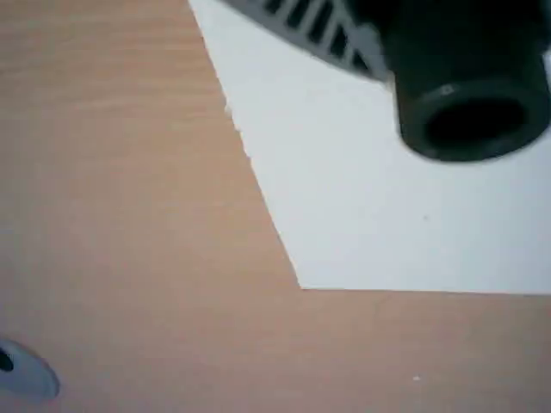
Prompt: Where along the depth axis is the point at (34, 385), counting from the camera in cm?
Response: 22.9

